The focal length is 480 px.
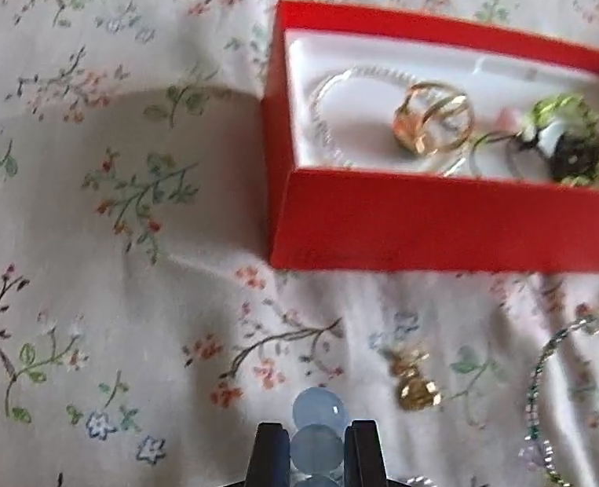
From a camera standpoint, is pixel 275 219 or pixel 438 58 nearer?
pixel 275 219

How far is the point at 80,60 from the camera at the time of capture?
250 mm

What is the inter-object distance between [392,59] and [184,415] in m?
0.160

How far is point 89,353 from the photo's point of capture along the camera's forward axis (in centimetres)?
18.1

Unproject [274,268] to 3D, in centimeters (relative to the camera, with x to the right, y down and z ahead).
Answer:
(-0.9, 0.9, 20.8)

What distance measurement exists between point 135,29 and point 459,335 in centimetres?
21.0

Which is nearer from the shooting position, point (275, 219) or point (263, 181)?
point (275, 219)

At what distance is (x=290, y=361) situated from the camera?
0.190m

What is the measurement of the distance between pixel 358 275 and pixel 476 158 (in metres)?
0.064

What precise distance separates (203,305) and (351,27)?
0.416ft

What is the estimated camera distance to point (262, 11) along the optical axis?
11.12 inches

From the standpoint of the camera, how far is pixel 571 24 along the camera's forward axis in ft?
1.090

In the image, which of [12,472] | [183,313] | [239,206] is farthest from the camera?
[239,206]

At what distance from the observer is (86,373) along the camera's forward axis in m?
0.177

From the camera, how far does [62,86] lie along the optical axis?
239 millimetres

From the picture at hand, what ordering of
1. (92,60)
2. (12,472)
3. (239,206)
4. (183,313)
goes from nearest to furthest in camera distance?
(12,472)
(183,313)
(239,206)
(92,60)

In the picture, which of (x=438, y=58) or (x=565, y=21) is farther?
(x=565, y=21)

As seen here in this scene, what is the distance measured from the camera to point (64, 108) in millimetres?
232

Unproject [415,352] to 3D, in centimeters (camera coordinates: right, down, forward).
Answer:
(4.2, 3.9, 20.1)

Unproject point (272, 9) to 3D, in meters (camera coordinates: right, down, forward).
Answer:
(-0.015, -0.125, 0.285)

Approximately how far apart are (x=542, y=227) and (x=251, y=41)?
0.534 ft

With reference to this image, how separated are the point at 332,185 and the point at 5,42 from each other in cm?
20.0

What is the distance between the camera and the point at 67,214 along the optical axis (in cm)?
20.7
